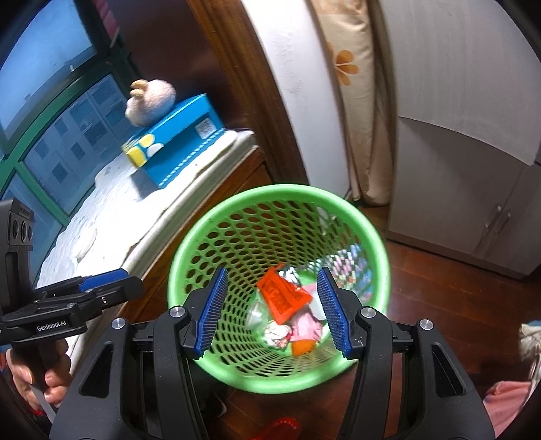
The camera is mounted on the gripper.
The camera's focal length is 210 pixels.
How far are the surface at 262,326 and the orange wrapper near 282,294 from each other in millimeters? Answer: 85 mm.
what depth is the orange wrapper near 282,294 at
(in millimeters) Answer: 386 mm.
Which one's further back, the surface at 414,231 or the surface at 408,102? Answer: The surface at 414,231.
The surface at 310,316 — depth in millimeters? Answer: 370 mm.
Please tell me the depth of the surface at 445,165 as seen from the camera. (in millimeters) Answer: 353 mm.
